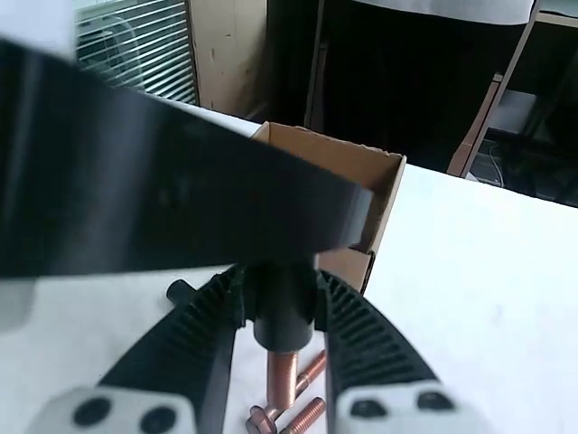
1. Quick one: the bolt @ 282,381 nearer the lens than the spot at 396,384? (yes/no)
No.
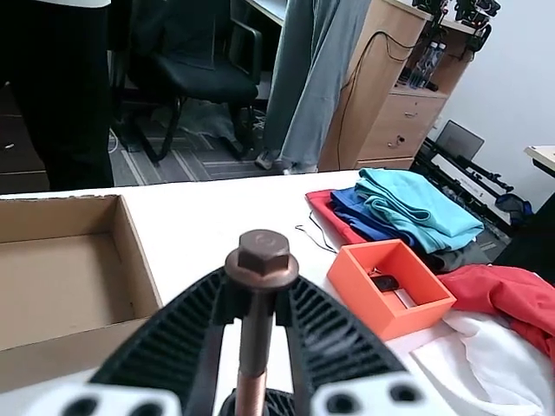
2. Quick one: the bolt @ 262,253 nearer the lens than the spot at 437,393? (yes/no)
Yes.
